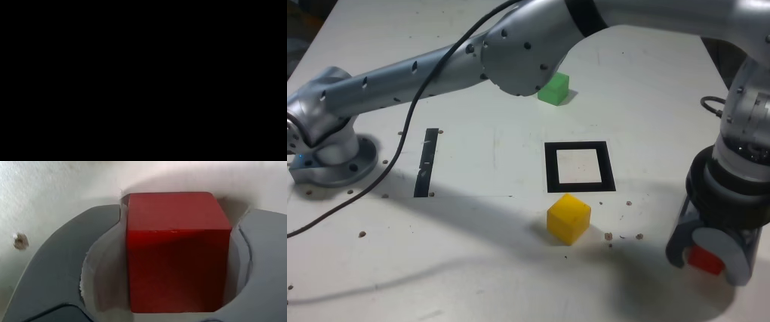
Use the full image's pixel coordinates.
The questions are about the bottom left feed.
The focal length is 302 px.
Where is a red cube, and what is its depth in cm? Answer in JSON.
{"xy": [177, 252], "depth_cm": 11.0}
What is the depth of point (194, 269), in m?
0.11
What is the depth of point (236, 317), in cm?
6.3
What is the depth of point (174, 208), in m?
0.12
